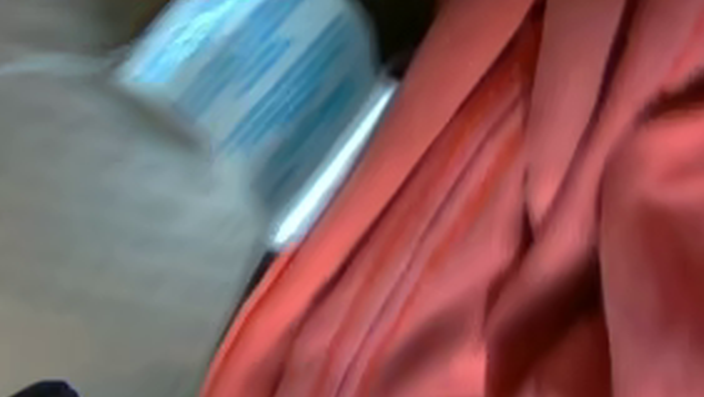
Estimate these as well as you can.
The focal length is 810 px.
Range to point (215, 283) (millimeters)? 148 mm
What's the distance from my viewpoint to point (580, 228) (millimeters)? 110 mm
What is the distance between the camera and point (180, 156) (millimeters)? 134 mm
Find the distance between point (353, 111) and the camera. Answer in millimeters. 121 mm
Find the depth of point (185, 136). Answer in millimeters. 132 mm
camera to point (51, 200) distance pls
Answer in millimeters. 140 mm
What's the 3D distance point (185, 136) to point (51, 200) (millimeters)? 26 mm
